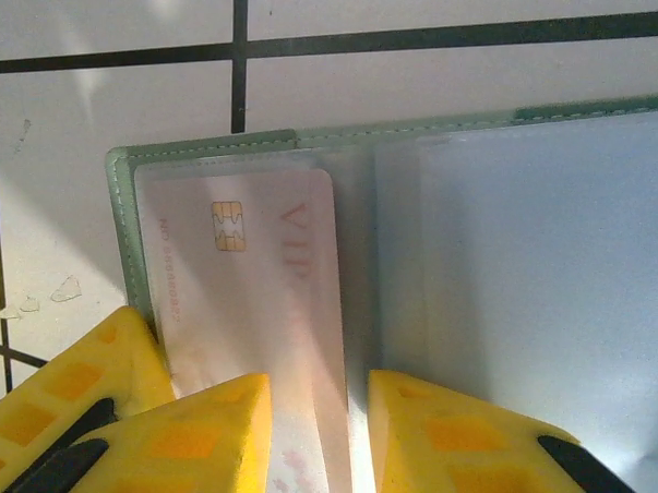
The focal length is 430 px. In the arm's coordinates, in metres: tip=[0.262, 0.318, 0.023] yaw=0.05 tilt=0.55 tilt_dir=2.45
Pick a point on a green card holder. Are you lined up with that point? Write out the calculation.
Green card holder: pixel (123, 230)
Spot straight below the gripper: (325, 387)
Error right in the image ~ -0.063 m
Error up in the image ~ 0.034 m
Image right, in the arm's axes = (cos(yaw), sin(yaw)) = (cos(0.05), sin(0.05)) = (0.999, 0.050)
Image up, in the arm's axes = (-sin(yaw), cos(yaw)) = (-0.050, 0.999)
Move = error right * image right + error up * image up = -0.063 * (0.999, 0.050) + 0.034 * (-0.050, 0.999) = (-0.065, 0.031) m
Goal = tip + move = (0.262, 0.318) + (-0.065, 0.031) = (0.197, 0.349) m
Distance to move = sqrt((-0.065)**2 + 0.031**2) = 0.072 m
Lined up (within 0.02 m)? 0.072 >= 0.02, so no
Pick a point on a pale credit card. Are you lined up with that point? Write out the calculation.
Pale credit card: pixel (249, 286)
Spot straight below the gripper: (325, 387)
Error right in the image ~ -0.017 m
Error up in the image ~ 0.023 m
Image right, in the arm's axes = (cos(yaw), sin(yaw)) = (cos(0.05), sin(0.05)) = (0.999, 0.050)
Image up, in the arm's axes = (-sin(yaw), cos(yaw)) = (-0.050, 0.999)
Move = error right * image right + error up * image up = -0.017 * (0.999, 0.050) + 0.023 * (-0.050, 0.999) = (-0.018, 0.022) m
Goal = tip + move = (0.262, 0.318) + (-0.018, 0.022) = (0.244, 0.340) m
Distance to move = sqrt((-0.018)**2 + 0.022**2) = 0.028 m
Lined up (within 0.02 m)? 0.028 >= 0.02, so no
